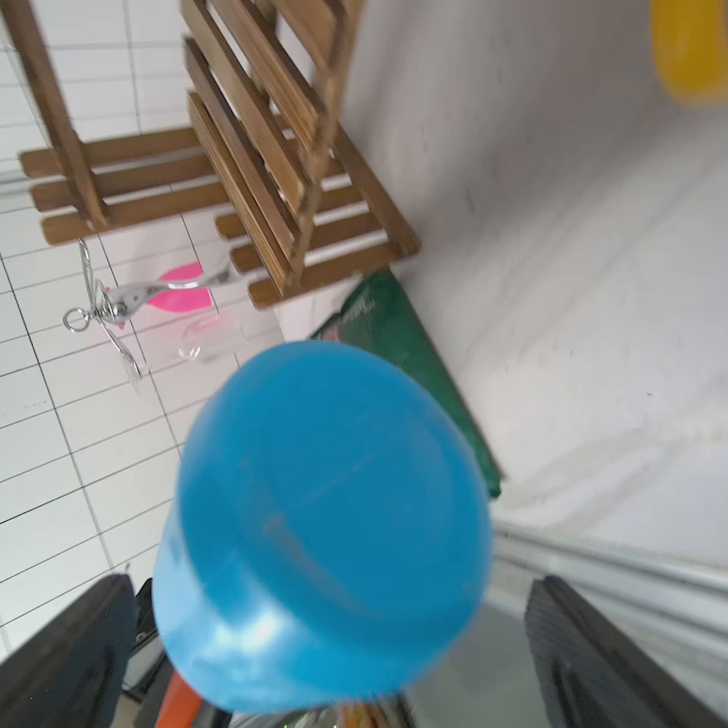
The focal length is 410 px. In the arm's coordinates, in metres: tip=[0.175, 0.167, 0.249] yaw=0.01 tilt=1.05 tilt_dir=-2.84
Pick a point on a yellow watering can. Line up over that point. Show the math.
Yellow watering can: pixel (713, 69)
Where the gripper would land: (483, 497)
Gap right in the image ≈ -0.033 m, ignoring height (the point only appears right of the landing spot because of the viewpoint)
Gap up in the image ≈ 0.084 m
Image right, in the arm's axes = (cos(yaw), sin(yaw)) = (cos(0.01), sin(0.01)) = (1.000, 0.010)
Image up, in the arm's axes = (-sin(yaw), cos(yaw)) = (-0.010, 1.000)
Move = gap right · image right + gap up · image up = -0.033 · (1.000, 0.010) + 0.084 · (-0.010, 1.000) = (-0.034, 0.084) m
New position = tip + move = (0.175, 0.167) + (-0.034, 0.084) = (0.141, 0.251) m
Distance to move = √((-0.034)² + 0.084²) = 0.091 m
Lined up already (within 0.02 m)? 0.091 ≥ 0.02, so no
